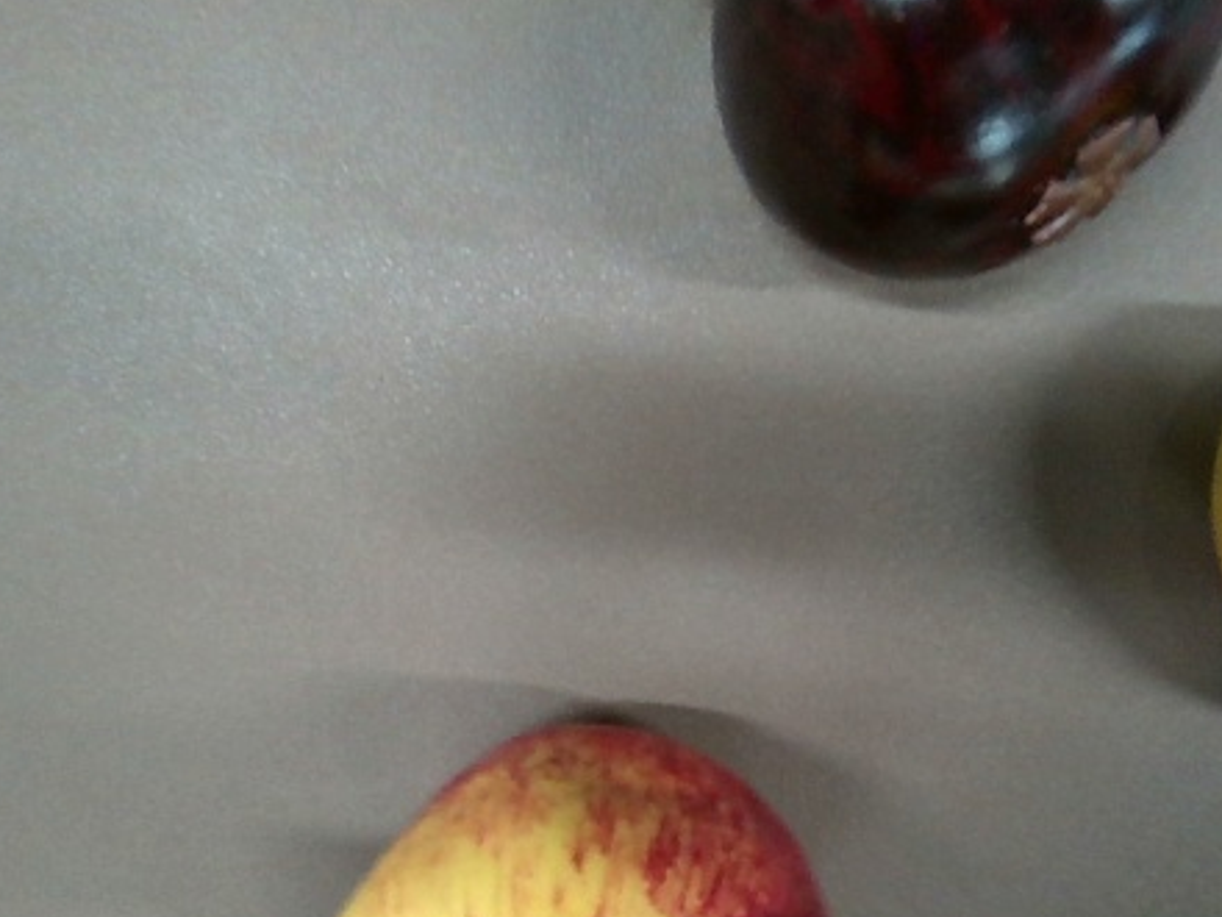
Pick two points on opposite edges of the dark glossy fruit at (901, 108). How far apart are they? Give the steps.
Actual size ≈ 5.4 cm
Opposite edges: (720, 108), (1187, 108)
Size in pixels = 1187 − 720 = 467 px
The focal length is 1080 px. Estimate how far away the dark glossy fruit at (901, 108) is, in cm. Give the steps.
Distance from the camera = focal length × actual size / size in pixels = 1080 × 5.4 / 467 = 12.5 cm
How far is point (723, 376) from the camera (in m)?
0.172
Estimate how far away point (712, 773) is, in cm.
15.5
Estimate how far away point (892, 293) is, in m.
0.168
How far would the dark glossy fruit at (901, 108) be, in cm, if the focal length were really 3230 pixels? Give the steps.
Distance from the camera = focal length × actual size / size in pixels = 3230 × 5.4 / 467 = 37.3 cm
